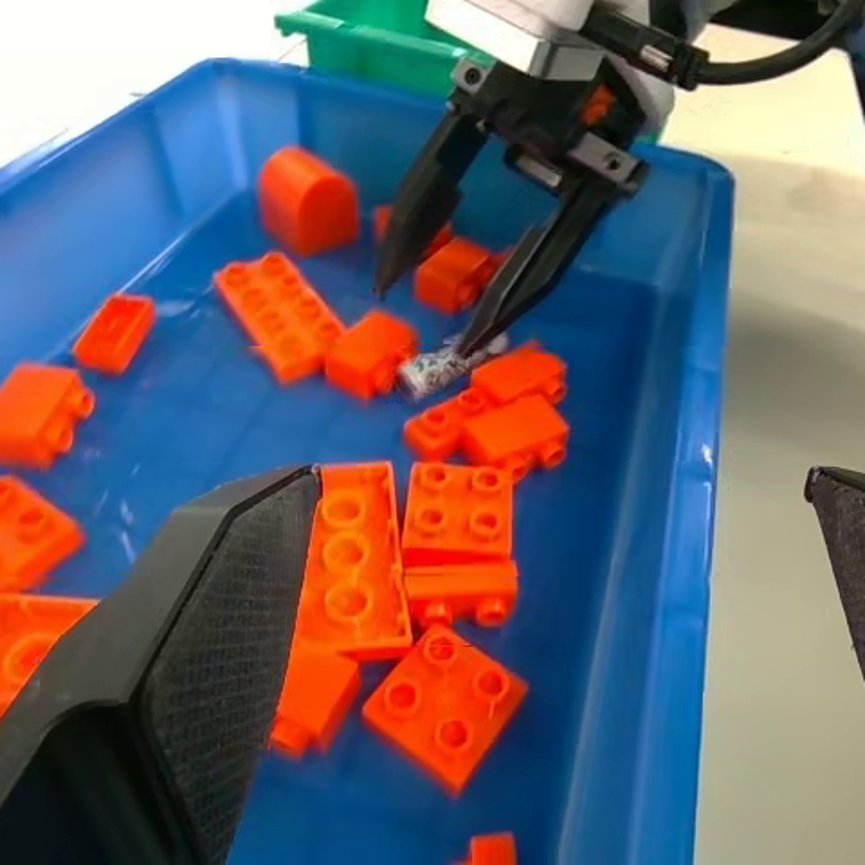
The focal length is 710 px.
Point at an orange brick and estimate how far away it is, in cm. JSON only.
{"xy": [447, 701], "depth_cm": 17.2}
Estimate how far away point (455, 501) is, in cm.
20.4
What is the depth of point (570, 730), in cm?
17.9
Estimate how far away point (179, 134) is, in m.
0.29
